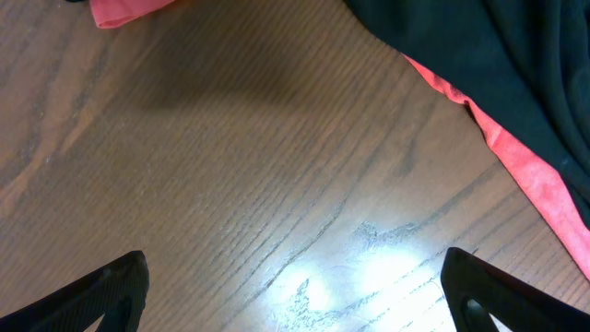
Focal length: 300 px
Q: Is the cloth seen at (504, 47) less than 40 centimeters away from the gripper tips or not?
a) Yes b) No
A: a
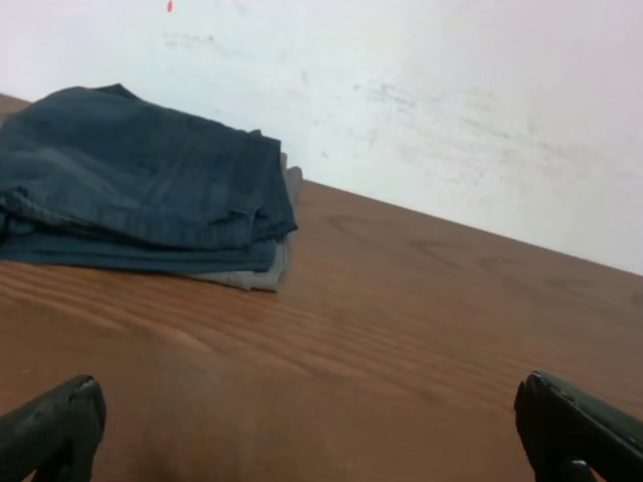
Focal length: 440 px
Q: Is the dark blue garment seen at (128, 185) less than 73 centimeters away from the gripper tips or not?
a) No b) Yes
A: b
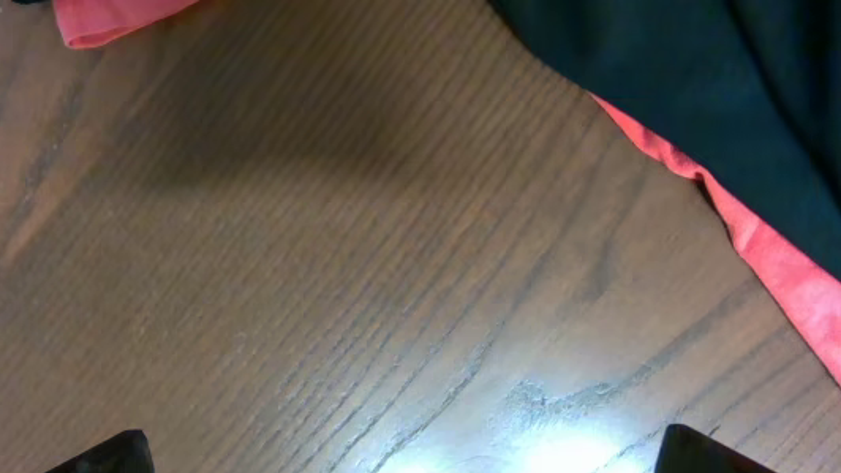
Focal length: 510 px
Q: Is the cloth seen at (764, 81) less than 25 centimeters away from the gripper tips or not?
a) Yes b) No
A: a
